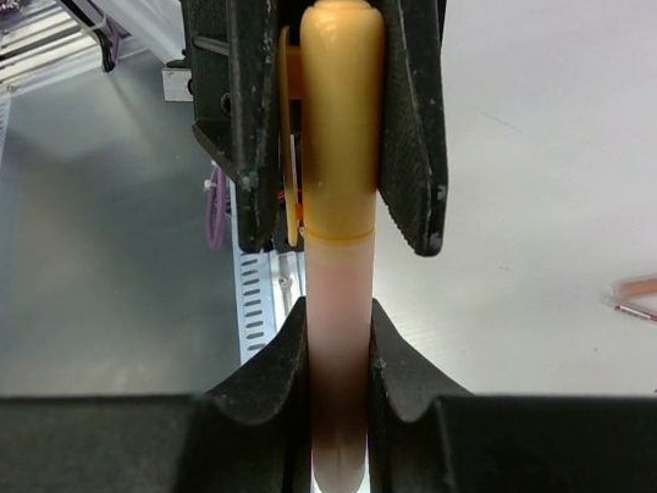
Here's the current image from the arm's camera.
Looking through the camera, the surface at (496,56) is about 19.4 inches away.
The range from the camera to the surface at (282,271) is 18.8 inches.
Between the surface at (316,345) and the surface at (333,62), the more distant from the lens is the surface at (316,345).
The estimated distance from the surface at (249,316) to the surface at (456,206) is 8.9 inches.
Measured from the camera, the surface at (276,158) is 2.8 inches away.
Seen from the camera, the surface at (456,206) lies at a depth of 17.6 inches.
